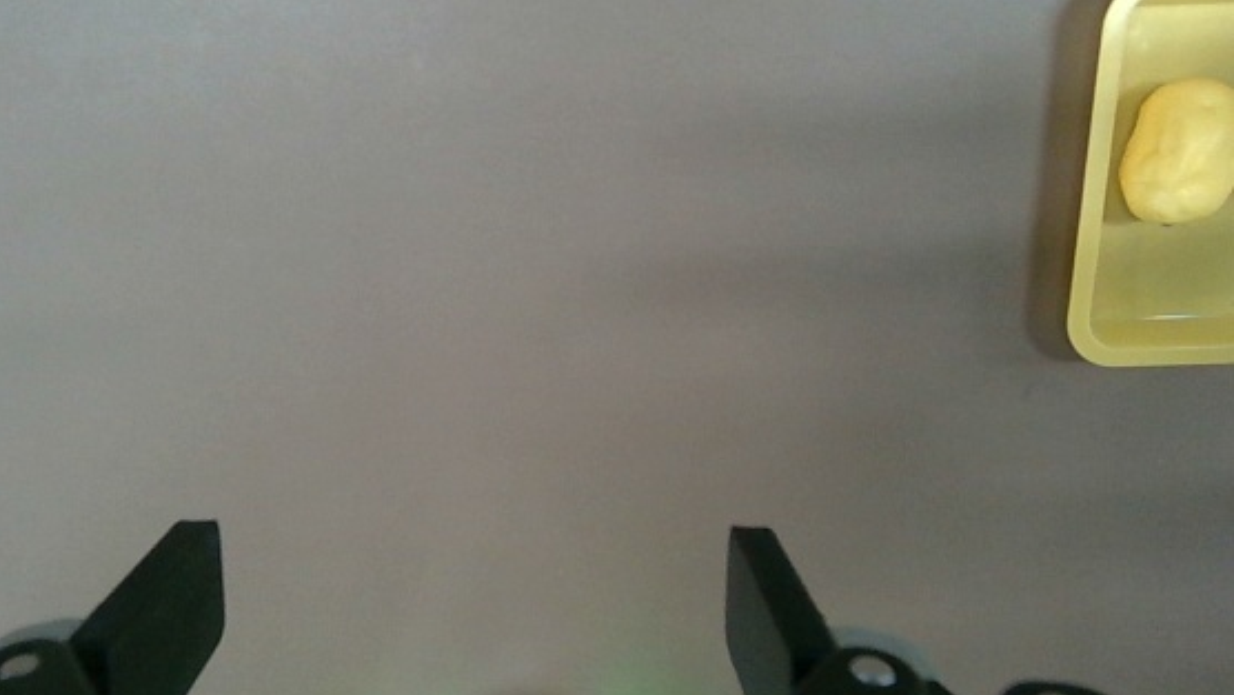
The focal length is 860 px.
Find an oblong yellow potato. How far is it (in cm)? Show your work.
Pixel: (1177, 167)
Edges: (1176, 83), (1176, 223)
Span in the image = 223 - 83 = 140 px
Actual span ~ 8.8 cm
Depth = focal length * actual span / span in the image = 860 * 8.8 / 140 = 54.1 cm
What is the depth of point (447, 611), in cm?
65.9
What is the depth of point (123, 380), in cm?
62.7
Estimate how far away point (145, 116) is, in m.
0.58
